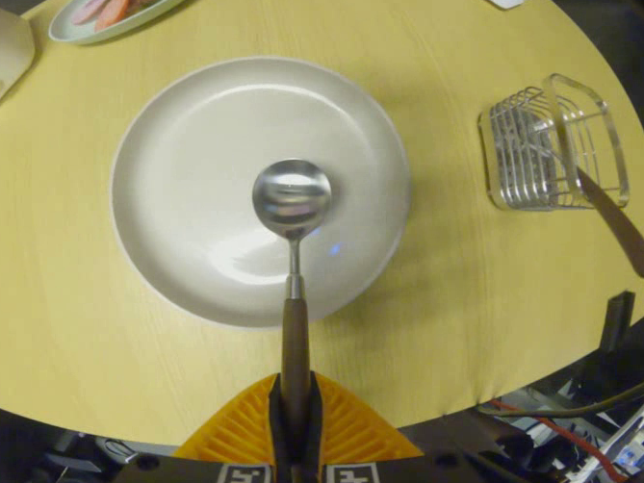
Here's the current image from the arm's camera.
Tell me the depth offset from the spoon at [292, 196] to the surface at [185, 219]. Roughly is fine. 3 centimeters
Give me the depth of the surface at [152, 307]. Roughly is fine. 23 centimeters
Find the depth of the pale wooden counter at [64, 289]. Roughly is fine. 22 centimeters
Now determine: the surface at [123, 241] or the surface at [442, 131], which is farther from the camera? The surface at [442, 131]
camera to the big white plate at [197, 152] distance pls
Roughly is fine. 23 centimeters
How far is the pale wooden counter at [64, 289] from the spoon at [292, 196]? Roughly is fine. 24 centimeters
